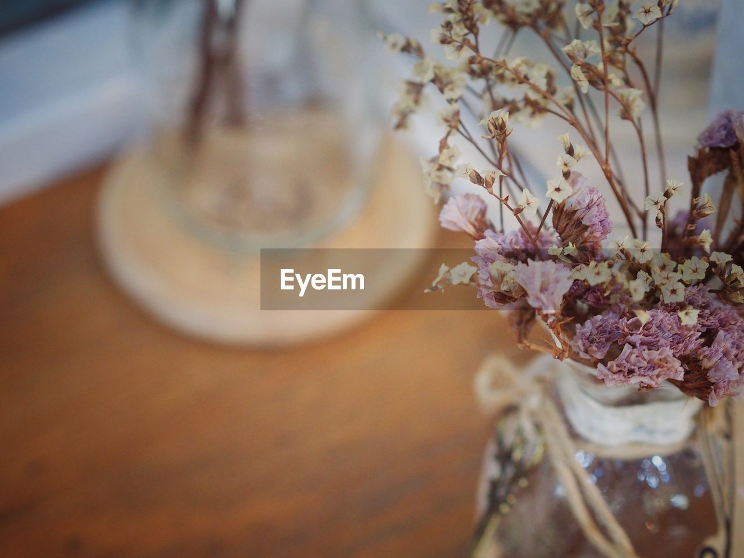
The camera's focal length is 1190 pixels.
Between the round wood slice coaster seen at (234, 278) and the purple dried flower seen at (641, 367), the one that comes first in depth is the purple dried flower.
